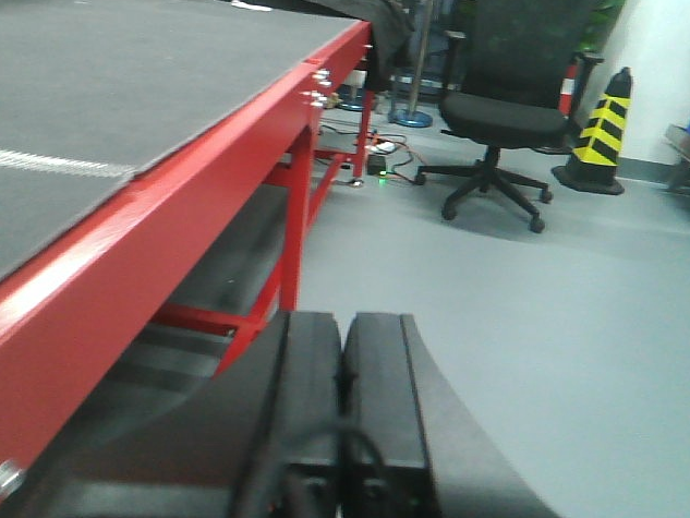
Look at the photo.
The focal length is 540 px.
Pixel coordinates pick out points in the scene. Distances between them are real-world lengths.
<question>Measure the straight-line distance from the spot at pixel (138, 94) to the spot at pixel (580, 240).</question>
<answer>roughly 208 cm</answer>
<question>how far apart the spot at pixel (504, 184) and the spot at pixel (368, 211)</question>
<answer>Best guess: 64 cm.</answer>
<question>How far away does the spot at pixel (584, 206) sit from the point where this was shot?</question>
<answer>Maybe 265 cm.</answer>
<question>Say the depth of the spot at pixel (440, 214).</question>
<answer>I'd say 239 cm.</answer>
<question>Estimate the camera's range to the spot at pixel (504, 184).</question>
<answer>It's roughly 244 cm from the lens.</answer>
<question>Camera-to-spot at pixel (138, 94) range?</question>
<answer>Somewhere near 66 cm.</answer>
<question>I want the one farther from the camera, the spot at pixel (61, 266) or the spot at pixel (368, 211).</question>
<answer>The spot at pixel (368, 211), I'd say.</answer>
